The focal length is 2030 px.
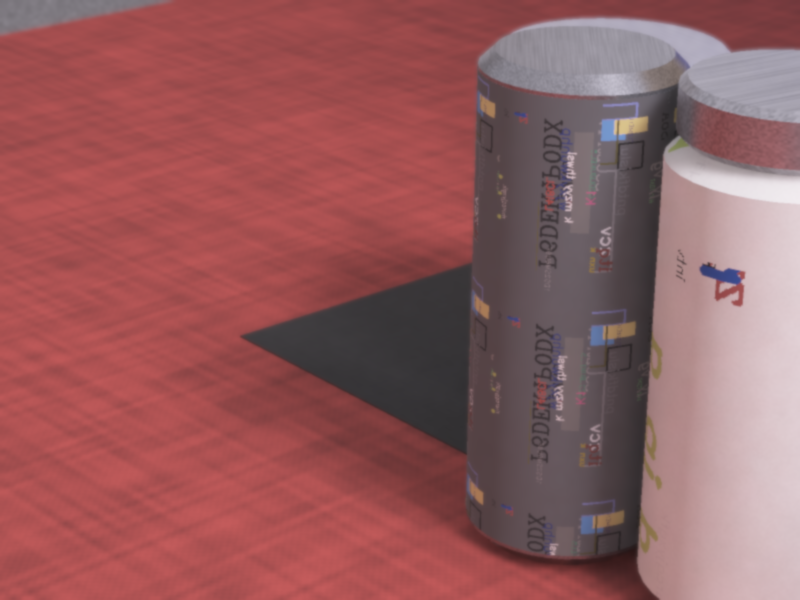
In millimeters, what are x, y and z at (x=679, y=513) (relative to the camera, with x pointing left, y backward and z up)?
(-68, -494, -52)

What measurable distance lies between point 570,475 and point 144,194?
327mm

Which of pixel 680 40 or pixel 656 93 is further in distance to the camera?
pixel 680 40

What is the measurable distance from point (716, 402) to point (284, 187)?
36.1 cm

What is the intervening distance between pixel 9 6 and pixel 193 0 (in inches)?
98.39

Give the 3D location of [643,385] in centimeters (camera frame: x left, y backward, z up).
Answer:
(-6.2, -51.7, -2.2)

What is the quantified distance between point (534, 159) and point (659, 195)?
3.3 cm

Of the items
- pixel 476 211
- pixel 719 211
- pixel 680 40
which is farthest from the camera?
pixel 680 40

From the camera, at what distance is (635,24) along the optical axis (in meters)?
0.620

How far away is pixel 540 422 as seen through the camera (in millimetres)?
516

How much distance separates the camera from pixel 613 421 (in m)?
0.516

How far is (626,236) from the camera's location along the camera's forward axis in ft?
1.630

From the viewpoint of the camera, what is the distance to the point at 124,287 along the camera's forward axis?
0.711m

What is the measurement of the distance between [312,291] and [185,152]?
162 millimetres

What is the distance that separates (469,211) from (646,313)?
0.282 m

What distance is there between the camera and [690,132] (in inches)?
18.34

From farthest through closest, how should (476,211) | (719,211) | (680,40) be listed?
1. (680,40)
2. (476,211)
3. (719,211)

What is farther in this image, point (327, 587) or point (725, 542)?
point (327, 587)

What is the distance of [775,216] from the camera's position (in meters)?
0.453

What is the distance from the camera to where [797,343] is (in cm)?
46.4

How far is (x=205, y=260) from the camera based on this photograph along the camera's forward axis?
73.5cm

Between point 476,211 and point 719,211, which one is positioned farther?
point 476,211

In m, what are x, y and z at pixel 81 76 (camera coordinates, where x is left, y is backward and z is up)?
(0.149, -0.950, 0.105)
